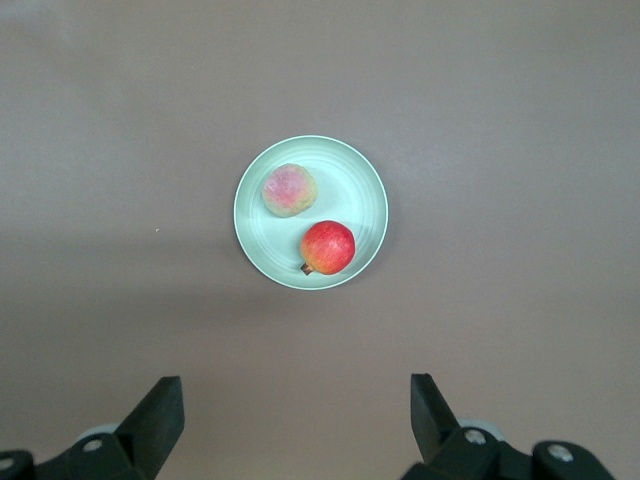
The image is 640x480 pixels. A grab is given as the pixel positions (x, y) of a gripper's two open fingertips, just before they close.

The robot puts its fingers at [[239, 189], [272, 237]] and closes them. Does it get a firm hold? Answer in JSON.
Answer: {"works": false, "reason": "misses"}

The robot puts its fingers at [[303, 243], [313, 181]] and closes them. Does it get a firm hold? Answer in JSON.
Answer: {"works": false, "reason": "finger_hits_object"}

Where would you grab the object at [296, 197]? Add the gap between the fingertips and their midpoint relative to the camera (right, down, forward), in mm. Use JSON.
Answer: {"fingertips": [[283, 221], [296, 159]], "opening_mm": 90, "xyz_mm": [-47, -72, 550]}

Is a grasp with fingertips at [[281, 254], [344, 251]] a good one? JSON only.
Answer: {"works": false, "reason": "finger_hits_object"}

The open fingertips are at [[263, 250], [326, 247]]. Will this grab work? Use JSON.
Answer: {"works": false, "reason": "finger_hits_object"}

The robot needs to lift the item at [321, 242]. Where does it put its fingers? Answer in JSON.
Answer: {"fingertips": [[296, 249], [359, 245]]}

